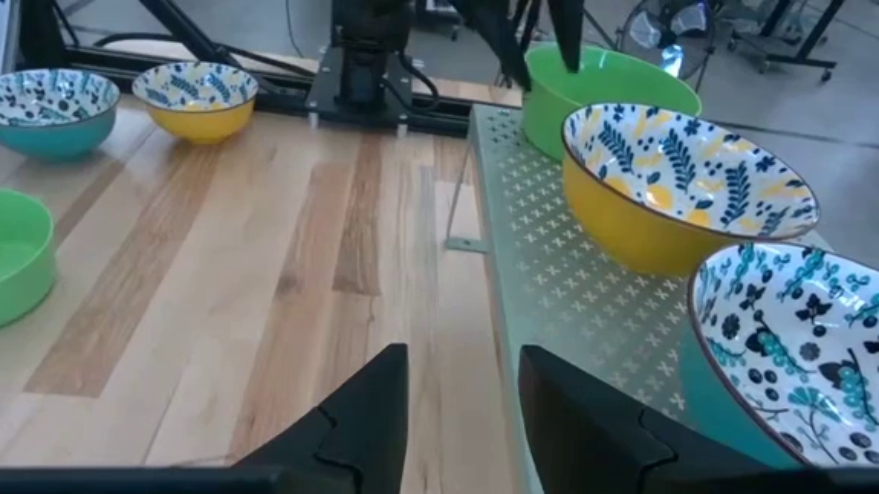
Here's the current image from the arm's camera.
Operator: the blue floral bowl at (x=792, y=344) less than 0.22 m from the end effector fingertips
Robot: Yes.
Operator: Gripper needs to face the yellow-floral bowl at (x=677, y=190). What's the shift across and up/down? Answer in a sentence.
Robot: The in-plane displacement between the gripper axis and the yellow-floral bowl at (x=677, y=190) amounts to 0.137 m right and 0.005 m up.
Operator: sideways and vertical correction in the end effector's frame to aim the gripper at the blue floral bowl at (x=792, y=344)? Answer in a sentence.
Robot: Aligning the claw with the blue floral bowl at (x=792, y=344) in the gripper frame takes 0.139 m right and 0.038 m down.
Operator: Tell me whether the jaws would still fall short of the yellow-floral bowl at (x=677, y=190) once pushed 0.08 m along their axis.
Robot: Yes.
